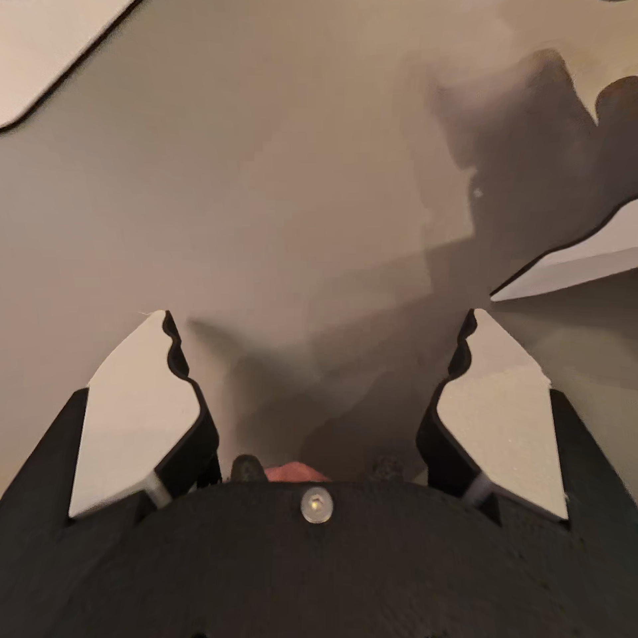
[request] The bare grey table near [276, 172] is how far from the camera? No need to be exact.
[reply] Depth: 0.14 m.
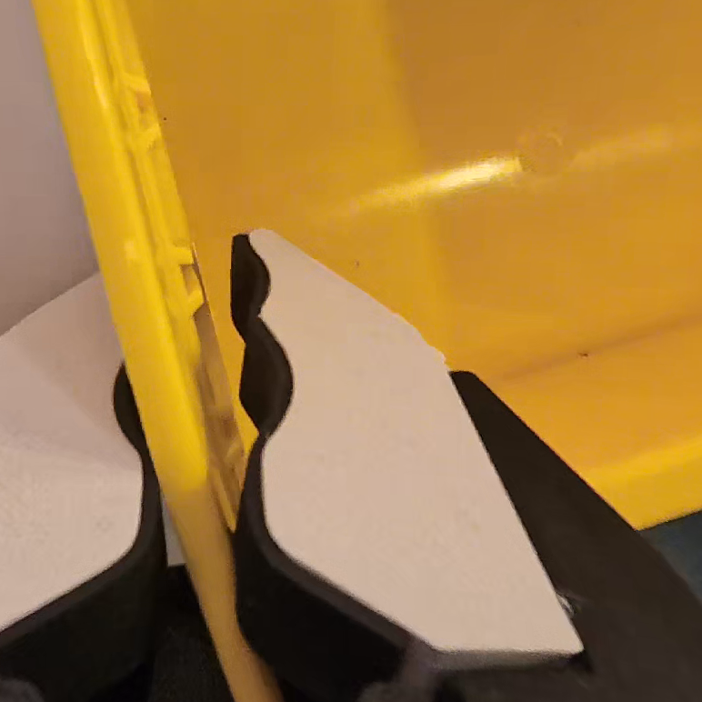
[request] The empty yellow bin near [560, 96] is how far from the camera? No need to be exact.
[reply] Depth: 0.19 m.
